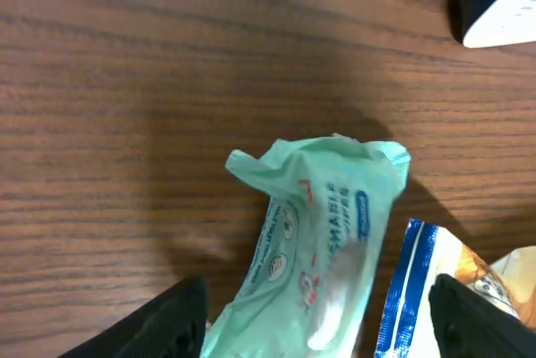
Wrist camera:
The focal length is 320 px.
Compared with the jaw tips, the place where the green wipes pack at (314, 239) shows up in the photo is higher.
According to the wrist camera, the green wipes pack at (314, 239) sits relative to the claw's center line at 1 centimeter up.
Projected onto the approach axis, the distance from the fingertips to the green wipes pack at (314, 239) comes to 1 centimeter.
